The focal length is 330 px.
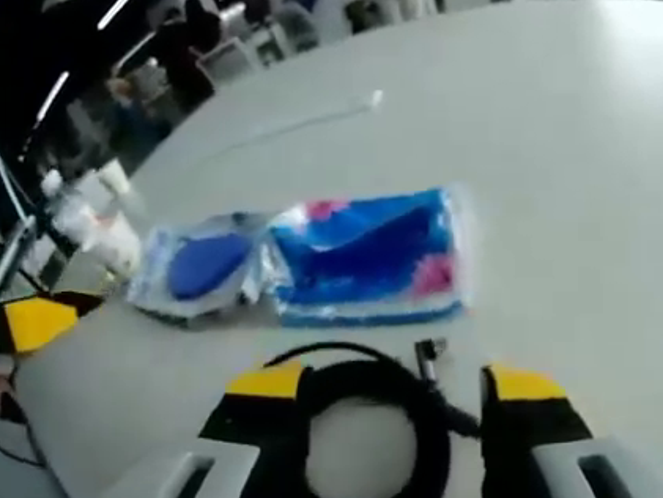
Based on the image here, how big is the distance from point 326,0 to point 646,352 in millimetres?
3118

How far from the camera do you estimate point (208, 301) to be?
25.9 cm

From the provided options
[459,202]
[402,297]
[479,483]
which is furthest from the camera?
[459,202]

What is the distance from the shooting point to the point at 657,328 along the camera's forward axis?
107mm

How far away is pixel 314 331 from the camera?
215mm

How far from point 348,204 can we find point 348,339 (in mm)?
99

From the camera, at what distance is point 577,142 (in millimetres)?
215

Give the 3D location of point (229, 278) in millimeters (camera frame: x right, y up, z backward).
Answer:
(-89, -26, -278)

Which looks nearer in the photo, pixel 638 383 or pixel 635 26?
pixel 638 383

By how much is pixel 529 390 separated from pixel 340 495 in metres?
0.118

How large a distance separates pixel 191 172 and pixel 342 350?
485mm

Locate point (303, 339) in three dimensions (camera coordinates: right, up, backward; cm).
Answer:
(-2.0, -5.9, -21.4)

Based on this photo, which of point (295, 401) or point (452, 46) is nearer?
point (295, 401)

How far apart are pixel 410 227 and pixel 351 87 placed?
39.4cm

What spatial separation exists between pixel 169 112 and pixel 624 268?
14.030 ft

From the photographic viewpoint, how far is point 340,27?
2483mm

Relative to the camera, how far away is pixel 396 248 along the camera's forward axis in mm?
208

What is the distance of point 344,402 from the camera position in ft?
0.566

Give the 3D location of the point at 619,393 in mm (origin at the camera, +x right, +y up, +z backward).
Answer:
(130, -74, -103)

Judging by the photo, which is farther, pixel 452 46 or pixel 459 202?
pixel 452 46

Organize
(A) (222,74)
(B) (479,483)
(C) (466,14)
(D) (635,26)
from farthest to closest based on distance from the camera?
(A) (222,74) > (C) (466,14) > (D) (635,26) > (B) (479,483)

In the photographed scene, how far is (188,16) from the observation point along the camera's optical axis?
2.472 meters

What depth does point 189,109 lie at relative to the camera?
3.052 m
